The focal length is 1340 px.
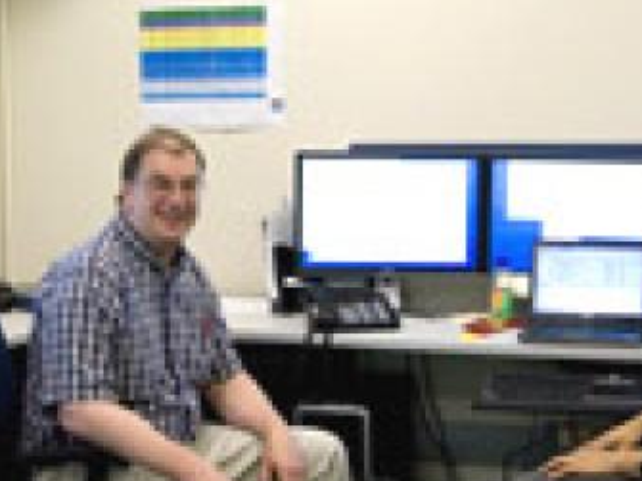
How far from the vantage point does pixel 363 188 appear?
12.6ft

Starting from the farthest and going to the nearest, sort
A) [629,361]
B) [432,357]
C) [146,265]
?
[432,357] > [629,361] > [146,265]

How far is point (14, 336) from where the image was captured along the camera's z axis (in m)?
3.41

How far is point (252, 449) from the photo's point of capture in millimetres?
2861

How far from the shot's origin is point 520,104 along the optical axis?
3950mm

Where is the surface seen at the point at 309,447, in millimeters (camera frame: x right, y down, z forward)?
(-26, 455, 2936)

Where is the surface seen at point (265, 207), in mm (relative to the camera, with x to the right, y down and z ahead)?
(-174, -101, 4164)

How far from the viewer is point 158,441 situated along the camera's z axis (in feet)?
8.47

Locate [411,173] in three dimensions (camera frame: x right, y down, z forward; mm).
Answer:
(253, -190, 3823)

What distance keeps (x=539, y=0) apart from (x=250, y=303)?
1.23m

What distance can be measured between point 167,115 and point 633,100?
1.40 metres

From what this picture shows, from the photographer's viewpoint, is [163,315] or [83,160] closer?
[163,315]

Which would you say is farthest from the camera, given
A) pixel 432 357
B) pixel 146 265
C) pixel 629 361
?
pixel 432 357

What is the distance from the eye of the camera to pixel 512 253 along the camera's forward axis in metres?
3.80

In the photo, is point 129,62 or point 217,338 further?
point 129,62

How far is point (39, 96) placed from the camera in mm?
4280

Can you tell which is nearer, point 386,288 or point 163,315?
point 163,315

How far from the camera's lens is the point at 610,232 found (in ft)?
12.2

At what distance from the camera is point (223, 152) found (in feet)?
13.6

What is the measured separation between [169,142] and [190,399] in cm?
55

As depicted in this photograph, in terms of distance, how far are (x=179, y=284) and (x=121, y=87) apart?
1.48m

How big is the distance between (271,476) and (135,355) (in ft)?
1.31

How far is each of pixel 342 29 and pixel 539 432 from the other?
4.41 ft
